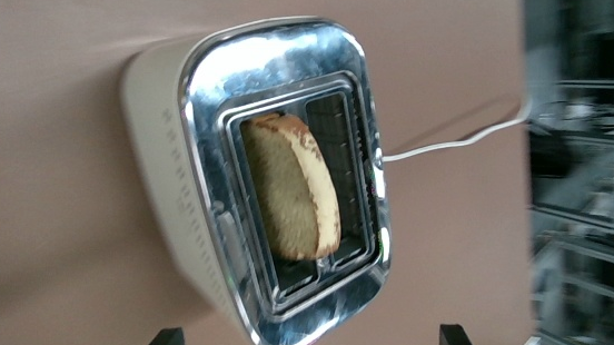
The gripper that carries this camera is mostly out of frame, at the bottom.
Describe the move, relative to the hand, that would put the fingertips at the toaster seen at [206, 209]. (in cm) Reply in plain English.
It's 7.5cm to the left, 2.5cm up and 11.6cm forward.
